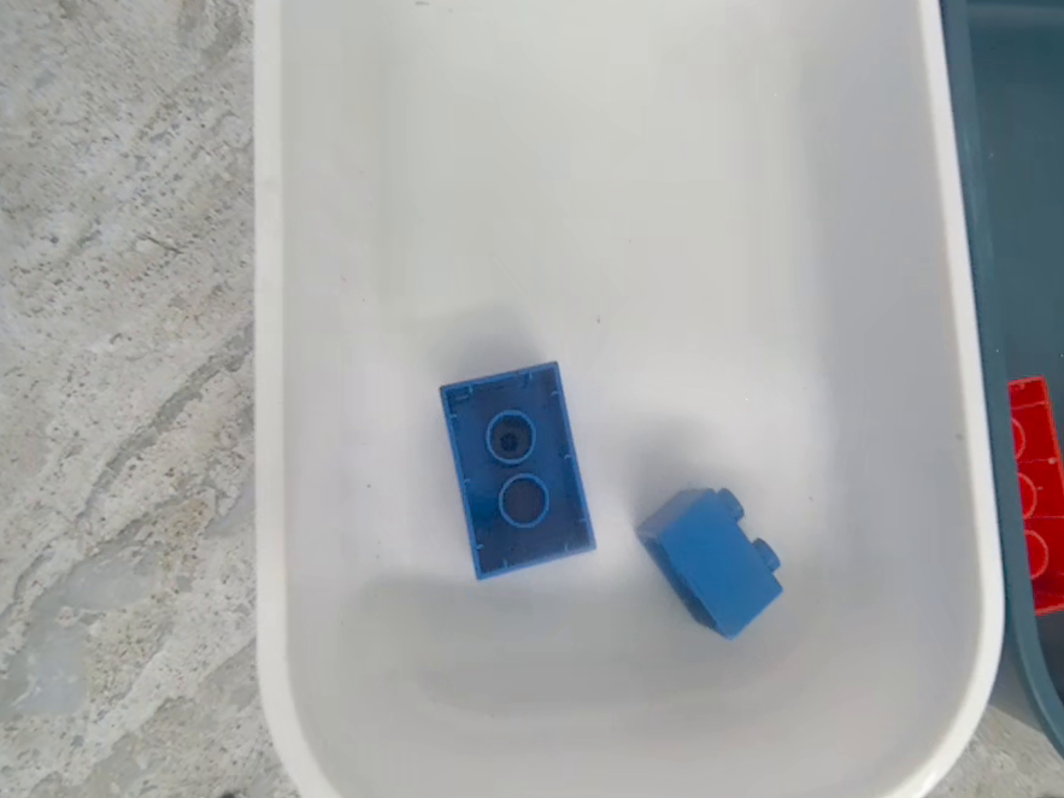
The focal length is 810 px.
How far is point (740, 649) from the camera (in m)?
0.239
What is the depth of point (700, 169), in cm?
25.6
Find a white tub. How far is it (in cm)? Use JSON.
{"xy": [604, 124], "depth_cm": 25.2}
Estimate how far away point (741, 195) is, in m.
0.257
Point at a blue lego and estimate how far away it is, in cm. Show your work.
Position in the image: (507, 415)
Edge pixels: (460, 483), (575, 458)
Apparent size = √((575 − 460)² + (483 − 458)²) = 118 px
Real size ≈ 3.1 cm
Distance from the camera = focal length × real size ÷ apparent size = 810 × 3.1 ÷ 118 = 21.3 cm
